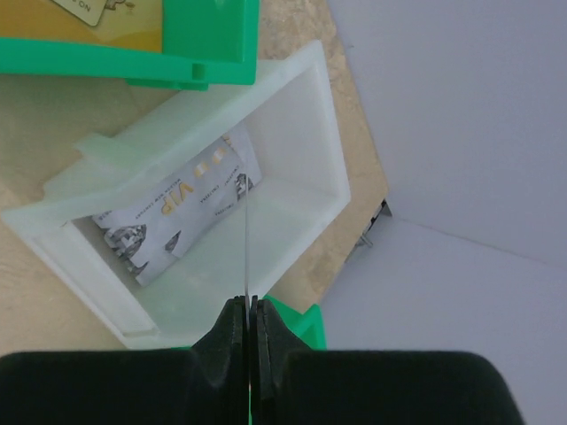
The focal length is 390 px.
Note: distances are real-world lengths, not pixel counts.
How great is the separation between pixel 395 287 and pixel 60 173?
15.92 inches

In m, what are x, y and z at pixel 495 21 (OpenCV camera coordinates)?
(0.141, -0.127, 0.266)

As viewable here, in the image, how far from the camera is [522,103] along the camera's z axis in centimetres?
30.3

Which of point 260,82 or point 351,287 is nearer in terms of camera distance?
point 260,82

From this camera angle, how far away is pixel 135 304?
0.692 ft

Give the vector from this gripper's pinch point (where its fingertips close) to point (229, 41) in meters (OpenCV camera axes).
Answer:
(-0.013, -0.111, 0.037)

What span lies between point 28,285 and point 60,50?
5.82 inches

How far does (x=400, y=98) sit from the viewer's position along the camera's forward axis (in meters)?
0.37

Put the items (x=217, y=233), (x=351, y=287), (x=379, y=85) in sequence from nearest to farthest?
(x=217, y=233) < (x=379, y=85) < (x=351, y=287)

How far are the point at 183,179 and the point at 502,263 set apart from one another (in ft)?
1.27

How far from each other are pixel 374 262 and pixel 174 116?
0.38 meters

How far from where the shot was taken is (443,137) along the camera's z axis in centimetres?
37.8

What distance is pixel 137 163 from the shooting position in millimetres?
163

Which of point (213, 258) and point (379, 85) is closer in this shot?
point (213, 258)

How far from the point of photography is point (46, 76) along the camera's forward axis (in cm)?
18.7

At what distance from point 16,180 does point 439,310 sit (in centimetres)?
43.1

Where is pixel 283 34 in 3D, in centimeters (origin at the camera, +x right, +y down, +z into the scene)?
(0.0, -13.8, 30.0)

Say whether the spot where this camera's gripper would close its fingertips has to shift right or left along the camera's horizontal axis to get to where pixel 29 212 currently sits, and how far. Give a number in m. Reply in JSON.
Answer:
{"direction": "left", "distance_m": 0.101}

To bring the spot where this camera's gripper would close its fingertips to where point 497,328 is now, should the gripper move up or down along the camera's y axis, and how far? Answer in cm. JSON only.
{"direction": "down", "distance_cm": 9.4}

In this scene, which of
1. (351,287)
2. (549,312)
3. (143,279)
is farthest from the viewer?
(351,287)

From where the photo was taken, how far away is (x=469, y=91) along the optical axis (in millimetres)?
321

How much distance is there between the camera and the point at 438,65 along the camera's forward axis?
0.32 meters

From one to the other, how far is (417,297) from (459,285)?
48 millimetres

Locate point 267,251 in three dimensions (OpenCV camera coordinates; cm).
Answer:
(-1.1, 2.7, 26.2)

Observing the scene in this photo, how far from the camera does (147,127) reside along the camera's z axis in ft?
0.68

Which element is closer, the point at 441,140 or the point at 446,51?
the point at 446,51

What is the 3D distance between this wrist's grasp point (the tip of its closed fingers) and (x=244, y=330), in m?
0.05
